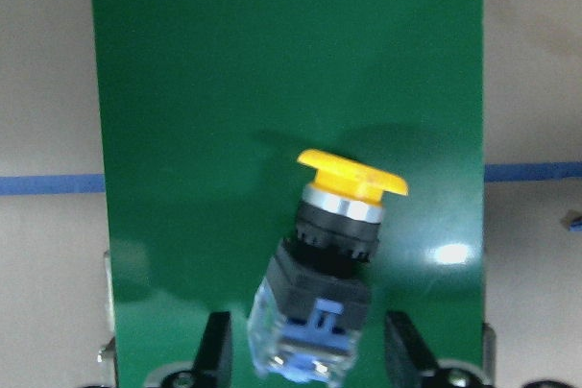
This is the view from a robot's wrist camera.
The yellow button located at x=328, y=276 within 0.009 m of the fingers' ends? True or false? False.
